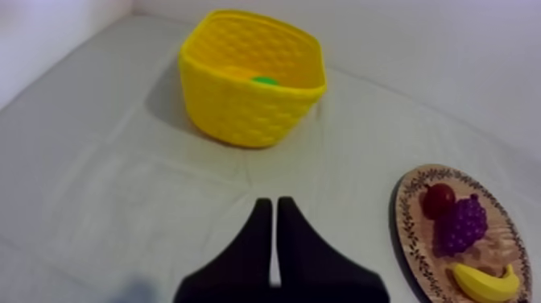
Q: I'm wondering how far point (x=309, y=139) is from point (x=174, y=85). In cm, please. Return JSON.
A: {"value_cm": 24.2}
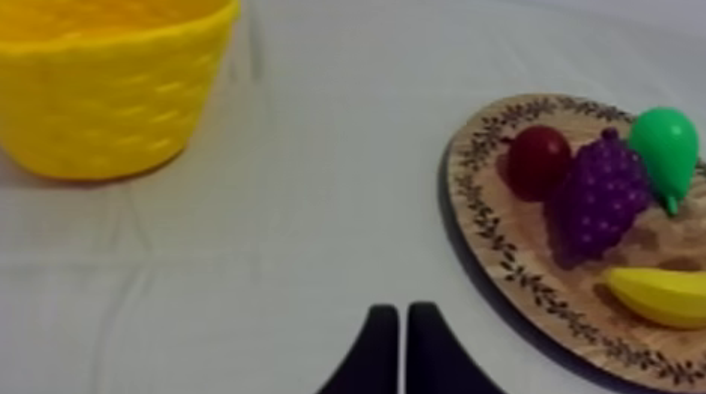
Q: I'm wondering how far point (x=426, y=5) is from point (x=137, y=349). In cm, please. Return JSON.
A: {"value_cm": 52.7}
